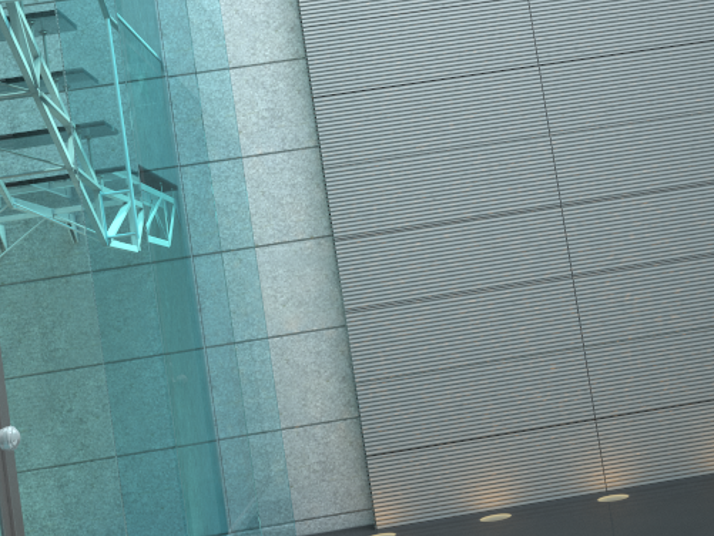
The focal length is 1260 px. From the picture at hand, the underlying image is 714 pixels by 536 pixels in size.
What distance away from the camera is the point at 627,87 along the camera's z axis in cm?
543

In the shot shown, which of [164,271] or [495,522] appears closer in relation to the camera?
[164,271]

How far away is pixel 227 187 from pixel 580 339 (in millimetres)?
1709

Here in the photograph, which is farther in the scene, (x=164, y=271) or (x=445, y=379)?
(x=445, y=379)

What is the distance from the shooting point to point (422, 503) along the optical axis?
540 centimetres

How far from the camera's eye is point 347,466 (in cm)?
559

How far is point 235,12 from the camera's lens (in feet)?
18.6

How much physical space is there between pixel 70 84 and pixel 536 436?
261 centimetres

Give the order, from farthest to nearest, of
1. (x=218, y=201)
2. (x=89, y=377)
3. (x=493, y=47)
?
(x=493, y=47), (x=218, y=201), (x=89, y=377)

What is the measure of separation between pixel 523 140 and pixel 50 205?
2569 millimetres

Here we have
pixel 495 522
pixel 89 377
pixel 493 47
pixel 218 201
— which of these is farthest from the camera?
pixel 493 47

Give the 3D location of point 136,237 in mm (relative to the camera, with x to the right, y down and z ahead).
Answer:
(-639, -91, 3746)

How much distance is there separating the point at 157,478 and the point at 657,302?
2.54 m

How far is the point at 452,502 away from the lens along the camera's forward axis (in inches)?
212

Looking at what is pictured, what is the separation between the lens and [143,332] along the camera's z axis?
12.3 ft

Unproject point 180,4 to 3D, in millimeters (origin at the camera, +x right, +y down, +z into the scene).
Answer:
(-520, -778, 3764)

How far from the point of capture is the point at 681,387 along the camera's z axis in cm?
538

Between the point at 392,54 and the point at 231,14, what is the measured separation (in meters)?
0.77

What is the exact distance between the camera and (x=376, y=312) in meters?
5.43

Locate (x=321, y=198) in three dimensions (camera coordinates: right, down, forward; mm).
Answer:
(-155, -308, 5634)

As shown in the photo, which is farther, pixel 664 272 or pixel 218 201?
pixel 664 272

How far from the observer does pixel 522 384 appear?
17.7 feet

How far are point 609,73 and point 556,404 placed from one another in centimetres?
146
